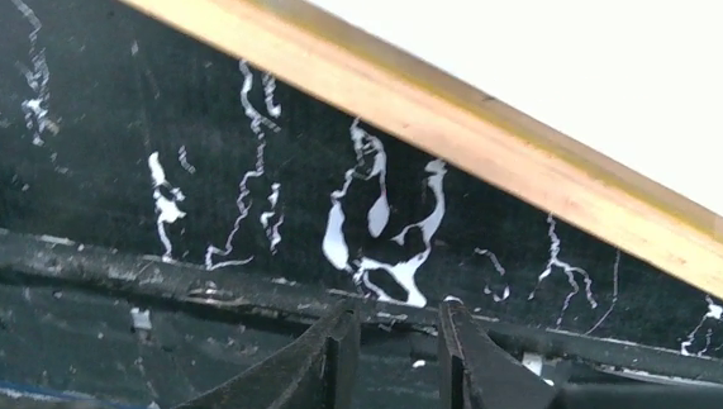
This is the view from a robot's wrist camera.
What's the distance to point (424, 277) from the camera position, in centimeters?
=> Approximately 19.4 cm.
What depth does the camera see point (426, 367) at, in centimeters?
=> Approximately 21.7 cm.
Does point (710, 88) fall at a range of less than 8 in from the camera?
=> Yep.
